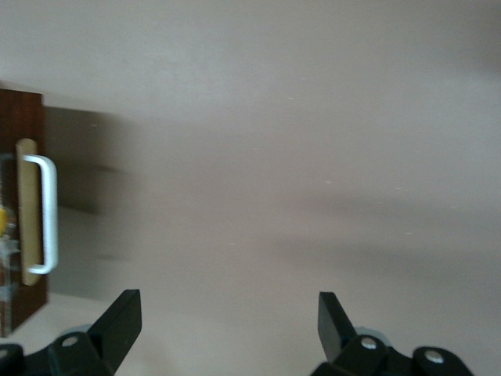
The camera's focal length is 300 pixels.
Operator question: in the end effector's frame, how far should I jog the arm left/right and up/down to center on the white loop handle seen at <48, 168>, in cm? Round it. left 25 centimetres and up 6 centimetres
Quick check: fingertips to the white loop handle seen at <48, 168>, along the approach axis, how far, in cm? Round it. approx. 23 centimetres
